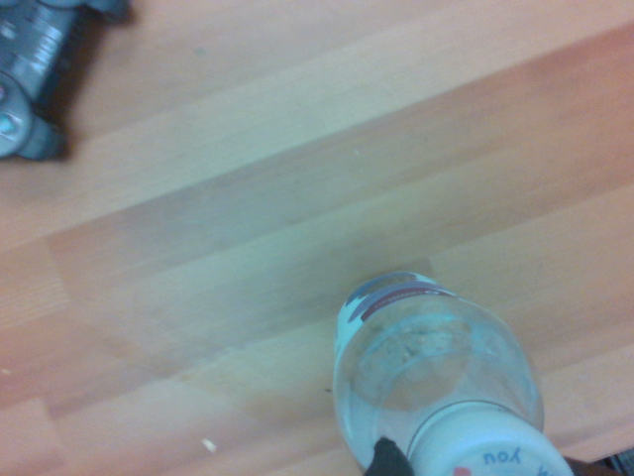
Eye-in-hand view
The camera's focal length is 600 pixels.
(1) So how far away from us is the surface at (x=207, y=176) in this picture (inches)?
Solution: About 14 in.
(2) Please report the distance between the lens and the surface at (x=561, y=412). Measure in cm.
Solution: About 36 cm.
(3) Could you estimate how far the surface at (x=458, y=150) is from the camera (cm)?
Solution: About 36 cm.
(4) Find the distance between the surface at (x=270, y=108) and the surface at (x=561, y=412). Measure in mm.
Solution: About 247 mm.
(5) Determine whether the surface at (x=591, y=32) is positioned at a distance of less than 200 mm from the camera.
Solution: No.
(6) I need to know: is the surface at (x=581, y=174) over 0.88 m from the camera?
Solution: No.
